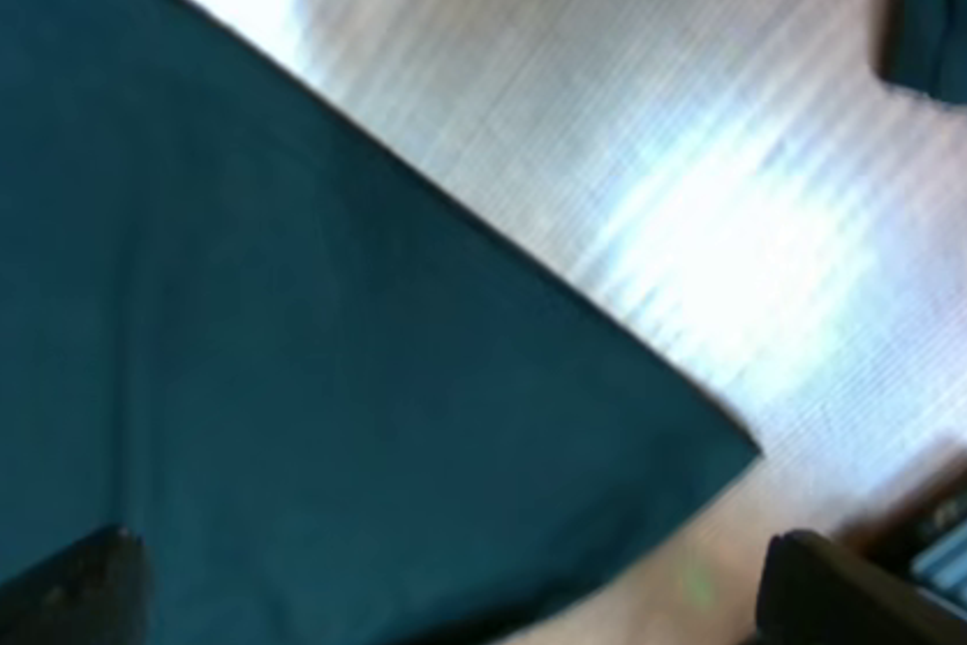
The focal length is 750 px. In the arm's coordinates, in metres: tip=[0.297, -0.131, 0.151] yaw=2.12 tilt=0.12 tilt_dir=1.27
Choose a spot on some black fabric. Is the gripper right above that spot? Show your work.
Black fabric: at (107, 304)
Where the gripper would land: (415, 153)
Gap right in the image ≈ -0.103 m
Gap up in the image ≈ -0.050 m
Image right, in the arm's axes = (cos(yaw), sin(yaw)) = (cos(2.12), sin(2.12)) = (-0.522, 0.853)
Image up, in the arm's axes = (-sin(yaw), cos(yaw)) = (-0.853, -0.522)
Move = gap right × image right + gap up × image up = -0.103 × (-0.522, 0.853) + (-0.050) × (-0.853, -0.522) = (0.096, -0.062) m
New position = tip + move = (0.297, -0.131) + (0.096, -0.062) = (0.393, -0.193) m
Distance to move = √(0.096² + (-0.062)²) = 0.114 m
Lined up (within 0.02 m)? 0.114 ≥ 0.02, so no
